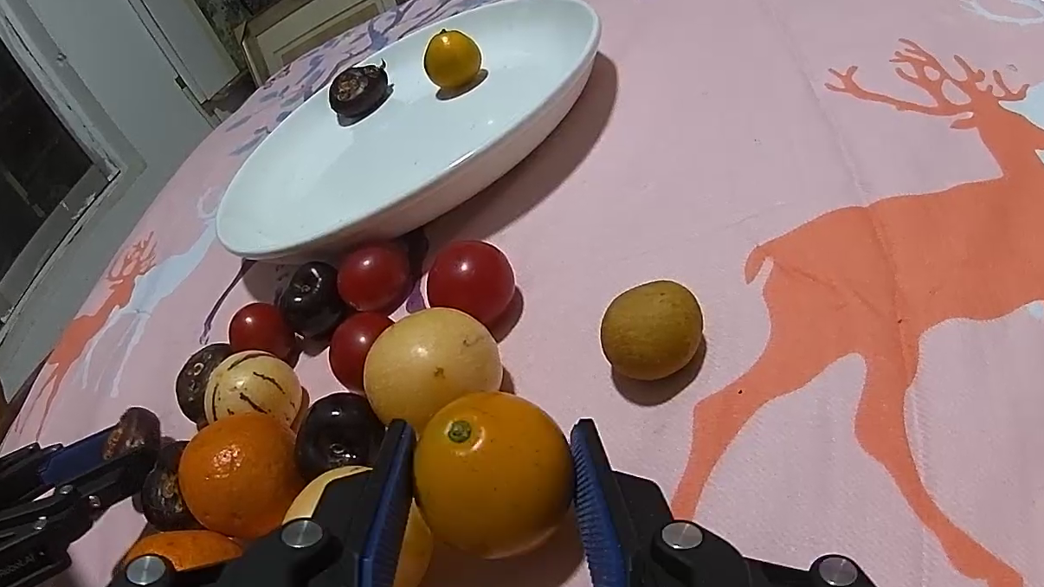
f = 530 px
To reach the smooth orange at 493,474, the brownish-yellow fruit at 652,330 would have to move horizontally in the image, toward the left.
Along the image's vertical axis, the brownish-yellow fruit at 652,330 is displaced from the smooth orange at 493,474 in this direction: up.
